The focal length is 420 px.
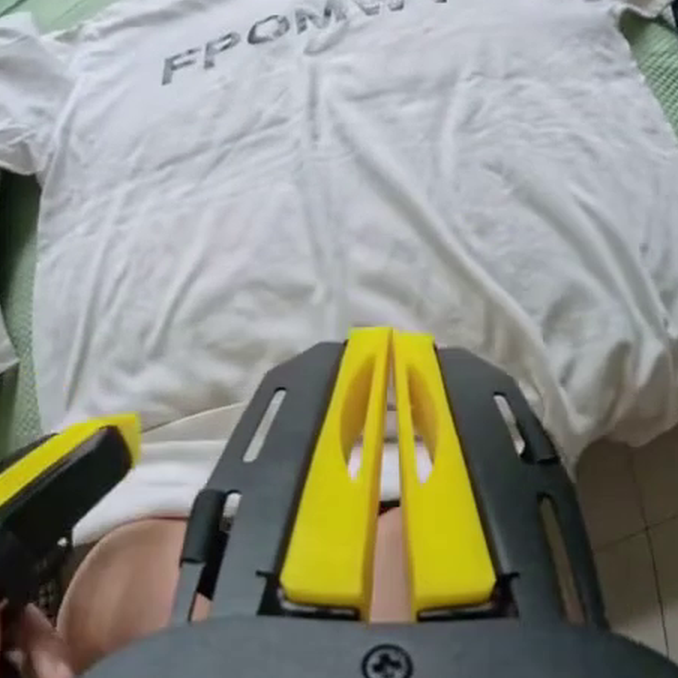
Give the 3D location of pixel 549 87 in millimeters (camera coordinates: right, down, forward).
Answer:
(180, -228, 305)

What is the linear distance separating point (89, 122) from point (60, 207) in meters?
0.11

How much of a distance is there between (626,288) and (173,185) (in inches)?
15.65

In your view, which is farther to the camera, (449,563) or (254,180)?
(254,180)

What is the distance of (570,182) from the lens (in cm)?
28.0

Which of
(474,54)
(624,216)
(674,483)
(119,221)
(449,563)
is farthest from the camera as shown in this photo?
(674,483)

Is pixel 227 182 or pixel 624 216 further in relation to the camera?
pixel 227 182

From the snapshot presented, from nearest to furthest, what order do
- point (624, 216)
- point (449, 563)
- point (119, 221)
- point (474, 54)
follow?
point (449, 563) < point (624, 216) < point (474, 54) < point (119, 221)

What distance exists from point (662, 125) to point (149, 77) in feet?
1.78

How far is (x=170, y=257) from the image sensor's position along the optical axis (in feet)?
1.12

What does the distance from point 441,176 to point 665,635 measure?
42.38 inches

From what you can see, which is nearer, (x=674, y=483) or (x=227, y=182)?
(x=227, y=182)

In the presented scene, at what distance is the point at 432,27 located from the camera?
13.58 inches

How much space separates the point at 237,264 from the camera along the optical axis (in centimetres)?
32.3

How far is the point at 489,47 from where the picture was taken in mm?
326

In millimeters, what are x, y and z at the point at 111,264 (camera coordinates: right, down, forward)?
(-209, -67, 356)

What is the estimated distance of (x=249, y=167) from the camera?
351mm

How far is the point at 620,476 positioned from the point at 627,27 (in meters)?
0.80

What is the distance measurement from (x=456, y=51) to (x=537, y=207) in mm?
184

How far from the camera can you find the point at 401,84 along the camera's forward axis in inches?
13.17

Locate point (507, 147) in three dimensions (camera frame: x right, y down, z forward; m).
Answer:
(0.131, -0.155, 0.298)

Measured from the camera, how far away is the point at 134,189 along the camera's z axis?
37.8 centimetres

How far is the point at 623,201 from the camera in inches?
10.58
